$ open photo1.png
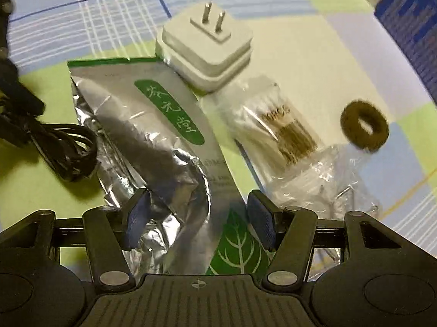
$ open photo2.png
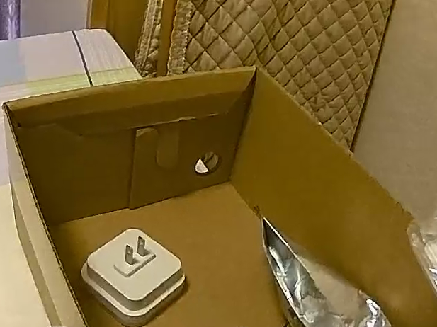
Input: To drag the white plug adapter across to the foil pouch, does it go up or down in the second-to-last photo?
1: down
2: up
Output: 1
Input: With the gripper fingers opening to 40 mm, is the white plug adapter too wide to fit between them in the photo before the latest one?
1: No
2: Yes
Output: 2
